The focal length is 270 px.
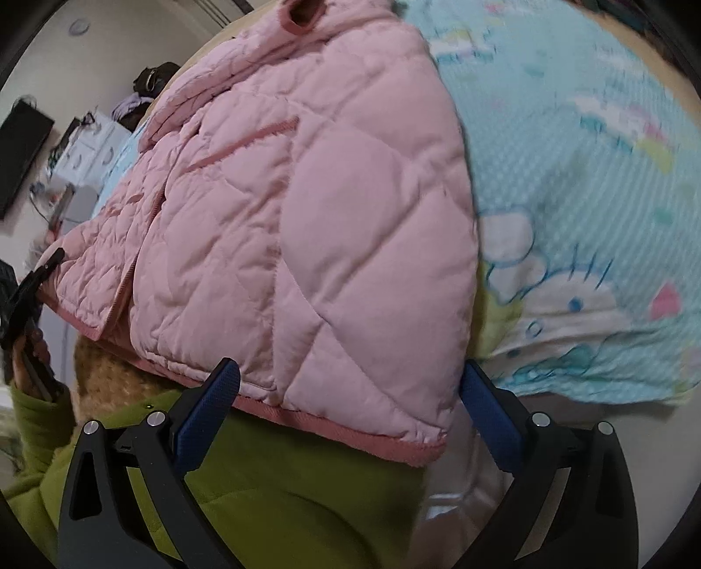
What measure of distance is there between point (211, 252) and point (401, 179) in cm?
11.3

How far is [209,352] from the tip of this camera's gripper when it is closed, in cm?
8.3

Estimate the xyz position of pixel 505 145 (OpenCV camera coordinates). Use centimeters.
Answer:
(9.0, -8.2, 12.0)

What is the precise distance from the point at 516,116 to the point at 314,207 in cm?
14.4

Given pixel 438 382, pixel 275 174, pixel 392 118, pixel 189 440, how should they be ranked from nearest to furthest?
pixel 189 440, pixel 438 382, pixel 392 118, pixel 275 174

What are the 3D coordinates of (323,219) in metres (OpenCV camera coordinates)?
(-0.011, -0.030, 0.114)

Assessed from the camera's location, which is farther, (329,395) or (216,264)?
(216,264)

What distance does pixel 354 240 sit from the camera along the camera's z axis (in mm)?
109

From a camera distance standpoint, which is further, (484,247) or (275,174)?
(275,174)

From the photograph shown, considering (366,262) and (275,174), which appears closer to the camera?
(366,262)

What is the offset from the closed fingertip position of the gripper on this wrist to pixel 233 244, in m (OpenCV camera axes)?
(-0.066, -0.061, 0.011)

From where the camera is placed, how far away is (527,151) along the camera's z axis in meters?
0.112

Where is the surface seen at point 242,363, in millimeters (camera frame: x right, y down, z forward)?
(-56, 40, 129)

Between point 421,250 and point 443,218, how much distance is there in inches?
0.66

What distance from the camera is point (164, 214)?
0.195 m

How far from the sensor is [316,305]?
0.115 meters

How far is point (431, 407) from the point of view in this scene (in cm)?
9.4

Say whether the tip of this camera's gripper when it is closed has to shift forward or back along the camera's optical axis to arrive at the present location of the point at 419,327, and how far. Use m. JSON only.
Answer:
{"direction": "back", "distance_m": 0.032}

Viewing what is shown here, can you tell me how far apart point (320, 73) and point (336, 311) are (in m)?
0.177

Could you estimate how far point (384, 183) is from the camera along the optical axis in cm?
10.9

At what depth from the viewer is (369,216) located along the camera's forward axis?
0.107 metres

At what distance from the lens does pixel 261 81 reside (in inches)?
8.34

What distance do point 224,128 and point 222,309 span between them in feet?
0.588

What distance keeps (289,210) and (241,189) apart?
0.047m

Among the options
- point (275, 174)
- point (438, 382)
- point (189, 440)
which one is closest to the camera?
point (189, 440)

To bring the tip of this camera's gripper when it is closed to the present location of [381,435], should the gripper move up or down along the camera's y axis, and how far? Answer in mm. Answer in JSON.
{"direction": "down", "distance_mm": 24}

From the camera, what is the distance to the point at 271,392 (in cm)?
12.3
